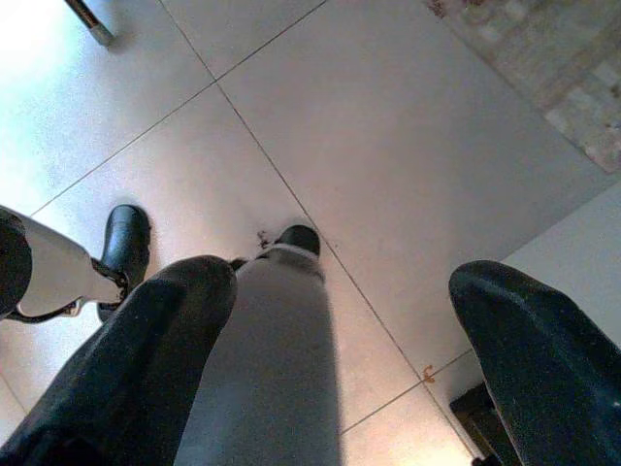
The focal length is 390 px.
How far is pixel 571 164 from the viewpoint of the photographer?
0.581 metres

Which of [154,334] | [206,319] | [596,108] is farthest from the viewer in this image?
[596,108]

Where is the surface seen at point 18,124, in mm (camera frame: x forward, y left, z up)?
(648, 480, 172)

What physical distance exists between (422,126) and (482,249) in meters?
0.209

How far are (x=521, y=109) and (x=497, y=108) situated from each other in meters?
0.035

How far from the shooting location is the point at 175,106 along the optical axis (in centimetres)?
62.4

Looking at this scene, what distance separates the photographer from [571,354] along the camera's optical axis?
62 millimetres

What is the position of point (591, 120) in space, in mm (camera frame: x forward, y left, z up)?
(576, -412, 159)

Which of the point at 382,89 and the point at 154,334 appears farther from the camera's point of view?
the point at 382,89

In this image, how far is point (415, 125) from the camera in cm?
59.5

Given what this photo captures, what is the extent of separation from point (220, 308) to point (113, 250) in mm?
539

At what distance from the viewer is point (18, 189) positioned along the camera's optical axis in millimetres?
658

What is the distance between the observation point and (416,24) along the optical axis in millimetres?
586

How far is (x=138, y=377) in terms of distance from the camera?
6.0 centimetres

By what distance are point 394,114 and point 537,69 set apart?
0.710 ft

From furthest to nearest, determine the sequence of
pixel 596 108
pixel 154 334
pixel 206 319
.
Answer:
pixel 596 108
pixel 206 319
pixel 154 334

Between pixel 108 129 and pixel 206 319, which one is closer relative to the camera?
pixel 206 319

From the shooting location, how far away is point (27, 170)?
654mm

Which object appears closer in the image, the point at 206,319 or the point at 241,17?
the point at 206,319

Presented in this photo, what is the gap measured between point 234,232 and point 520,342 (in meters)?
0.577

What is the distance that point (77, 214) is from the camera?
2.148 feet

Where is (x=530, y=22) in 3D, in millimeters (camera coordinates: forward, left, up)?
(574, -321, 301)

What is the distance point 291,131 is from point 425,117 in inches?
8.04
